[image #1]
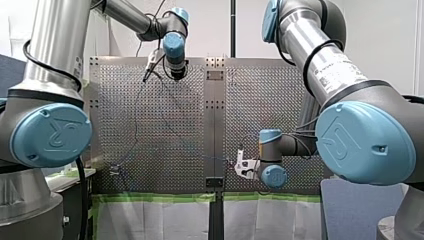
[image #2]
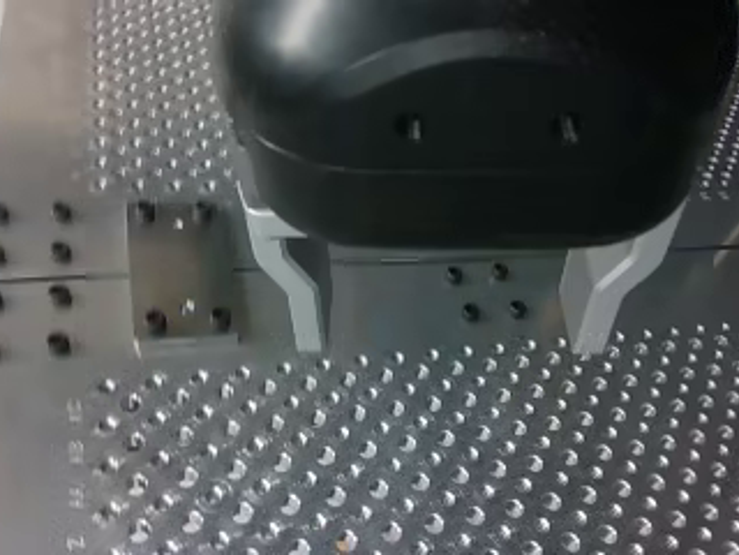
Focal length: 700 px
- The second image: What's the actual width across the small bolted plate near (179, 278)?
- 51 mm
